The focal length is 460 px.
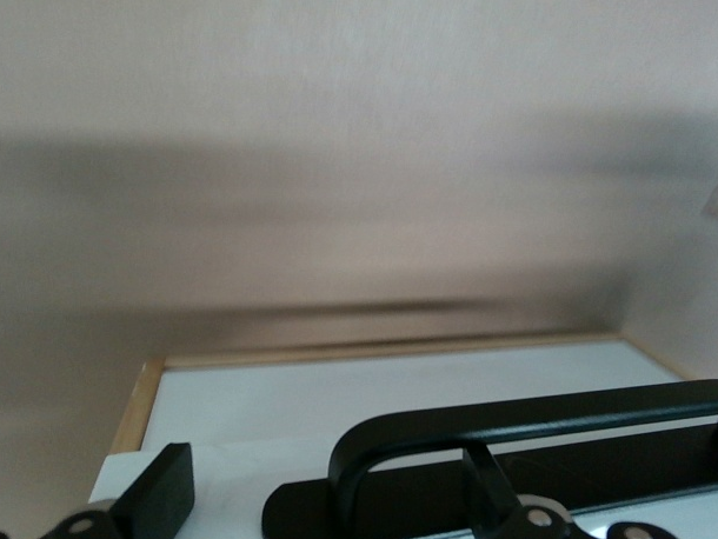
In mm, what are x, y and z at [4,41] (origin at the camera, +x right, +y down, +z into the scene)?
(-154, -99, 198)

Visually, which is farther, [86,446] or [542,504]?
[86,446]

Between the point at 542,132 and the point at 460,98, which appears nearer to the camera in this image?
the point at 460,98

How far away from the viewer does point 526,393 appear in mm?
309

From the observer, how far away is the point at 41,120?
0.695 ft

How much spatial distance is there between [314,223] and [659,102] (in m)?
0.234

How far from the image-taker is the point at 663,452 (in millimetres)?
157

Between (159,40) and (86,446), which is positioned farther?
(86,446)

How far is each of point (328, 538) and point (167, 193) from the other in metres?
0.187

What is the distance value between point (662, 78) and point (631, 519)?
268mm

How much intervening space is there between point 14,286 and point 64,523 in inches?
7.13

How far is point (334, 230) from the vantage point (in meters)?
0.271

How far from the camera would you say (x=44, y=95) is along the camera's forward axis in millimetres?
209

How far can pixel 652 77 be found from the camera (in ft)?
0.930

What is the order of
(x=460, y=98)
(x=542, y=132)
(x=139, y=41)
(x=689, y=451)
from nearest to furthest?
(x=689, y=451) → (x=139, y=41) → (x=460, y=98) → (x=542, y=132)

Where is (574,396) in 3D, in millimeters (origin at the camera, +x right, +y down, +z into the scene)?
(65, 38, 135)

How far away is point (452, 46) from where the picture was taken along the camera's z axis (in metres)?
0.246

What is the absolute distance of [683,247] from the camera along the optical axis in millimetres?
345

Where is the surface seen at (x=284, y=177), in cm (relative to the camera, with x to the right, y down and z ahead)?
(-4.1, -5.1, 25.1)

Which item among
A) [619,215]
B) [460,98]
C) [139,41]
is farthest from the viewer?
[619,215]

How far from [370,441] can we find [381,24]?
0.206 m

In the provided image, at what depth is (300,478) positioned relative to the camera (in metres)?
0.146

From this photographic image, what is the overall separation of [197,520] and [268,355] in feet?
0.533
